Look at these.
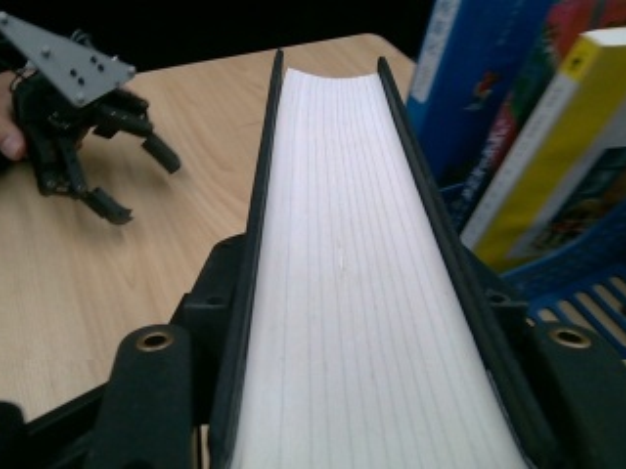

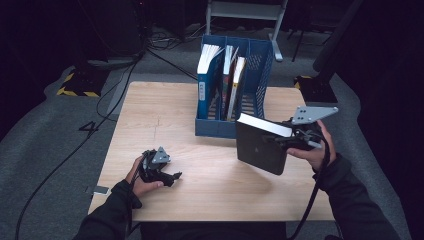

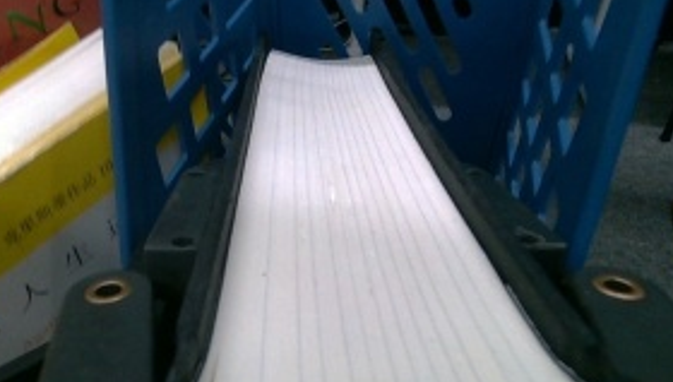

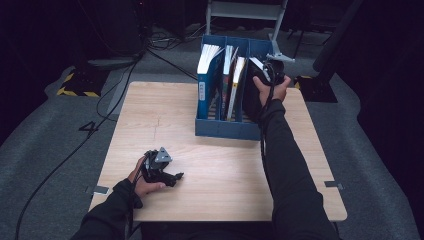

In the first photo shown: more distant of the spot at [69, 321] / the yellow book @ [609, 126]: The spot at [69, 321].
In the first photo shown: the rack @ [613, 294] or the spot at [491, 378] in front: The spot at [491, 378].
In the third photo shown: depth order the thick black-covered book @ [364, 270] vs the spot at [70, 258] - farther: The spot at [70, 258].
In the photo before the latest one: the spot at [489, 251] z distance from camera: 7.7 centimetres.
